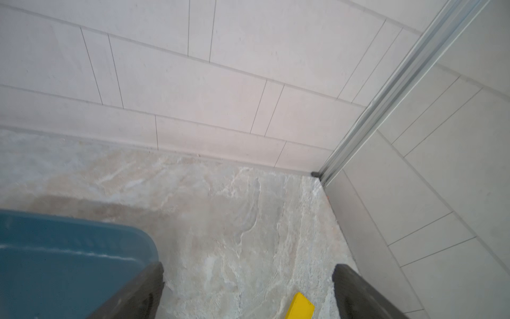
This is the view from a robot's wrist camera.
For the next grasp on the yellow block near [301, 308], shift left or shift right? right
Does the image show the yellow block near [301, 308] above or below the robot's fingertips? below
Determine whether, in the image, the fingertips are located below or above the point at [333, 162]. below
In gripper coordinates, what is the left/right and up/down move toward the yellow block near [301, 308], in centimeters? right: 8.2 cm / down: 21.0 cm
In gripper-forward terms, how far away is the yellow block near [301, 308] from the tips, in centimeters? 9.3 cm
